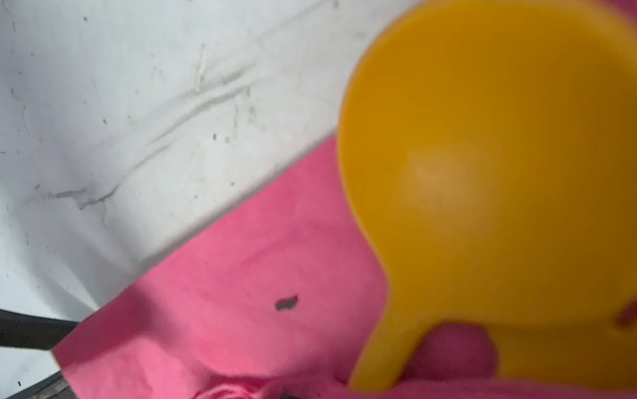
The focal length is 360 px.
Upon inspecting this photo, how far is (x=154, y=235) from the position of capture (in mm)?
106

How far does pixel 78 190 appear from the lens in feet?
0.403

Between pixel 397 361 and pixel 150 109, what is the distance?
0.082 m

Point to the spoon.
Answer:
(516, 153)

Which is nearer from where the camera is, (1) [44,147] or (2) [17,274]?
(1) [44,147]

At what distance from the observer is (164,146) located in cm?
9.3

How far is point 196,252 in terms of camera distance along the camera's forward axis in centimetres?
9.4

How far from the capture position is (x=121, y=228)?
115 millimetres

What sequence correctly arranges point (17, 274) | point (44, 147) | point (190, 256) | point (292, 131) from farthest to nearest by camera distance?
point (17, 274)
point (44, 147)
point (190, 256)
point (292, 131)

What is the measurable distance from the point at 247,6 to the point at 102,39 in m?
0.051

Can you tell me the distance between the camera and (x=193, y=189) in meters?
0.093

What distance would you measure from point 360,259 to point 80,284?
0.434 ft

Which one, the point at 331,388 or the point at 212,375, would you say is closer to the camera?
the point at 331,388

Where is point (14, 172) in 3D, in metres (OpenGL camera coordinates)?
(-0.138, 0.012, -0.147)

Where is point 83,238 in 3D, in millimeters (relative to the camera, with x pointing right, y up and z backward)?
(-92, -14, -129)

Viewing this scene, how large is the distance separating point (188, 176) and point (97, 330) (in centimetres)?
7.7

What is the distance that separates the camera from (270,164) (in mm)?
79

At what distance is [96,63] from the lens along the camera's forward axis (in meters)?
0.098
